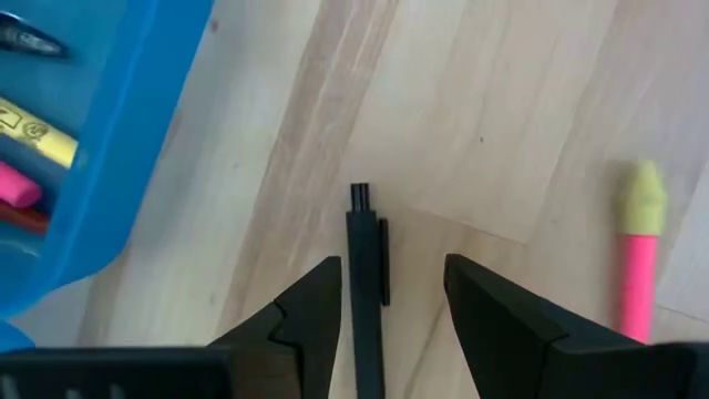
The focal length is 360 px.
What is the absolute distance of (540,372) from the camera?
0.200 ft

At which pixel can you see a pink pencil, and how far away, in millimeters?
[637,261], 115 millimeters

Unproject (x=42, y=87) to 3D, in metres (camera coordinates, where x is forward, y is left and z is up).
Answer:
(0.118, 0.104, 0.039)

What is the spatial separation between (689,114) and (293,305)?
5.33 inches

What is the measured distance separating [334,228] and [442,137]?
4.6 cm

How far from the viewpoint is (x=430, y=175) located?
0.118 metres

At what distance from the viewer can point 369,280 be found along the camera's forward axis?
117mm

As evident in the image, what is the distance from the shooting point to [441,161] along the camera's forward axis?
11.7 cm

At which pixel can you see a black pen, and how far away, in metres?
(363, 276), 0.117 metres

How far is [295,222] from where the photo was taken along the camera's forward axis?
0.120 metres

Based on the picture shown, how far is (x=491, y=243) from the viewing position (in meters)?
0.118

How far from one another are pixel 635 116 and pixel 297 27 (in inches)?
4.45

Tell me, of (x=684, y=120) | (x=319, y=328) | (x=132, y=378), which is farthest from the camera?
(x=684, y=120)

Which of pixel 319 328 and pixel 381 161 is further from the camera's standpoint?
pixel 381 161

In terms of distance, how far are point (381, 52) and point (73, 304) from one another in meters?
0.136

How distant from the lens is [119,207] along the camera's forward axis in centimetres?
10.7

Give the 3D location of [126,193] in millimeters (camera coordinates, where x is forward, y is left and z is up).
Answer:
(108, 70, 3)

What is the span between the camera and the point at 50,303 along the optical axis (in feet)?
0.408

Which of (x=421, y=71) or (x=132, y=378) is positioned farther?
(x=421, y=71)
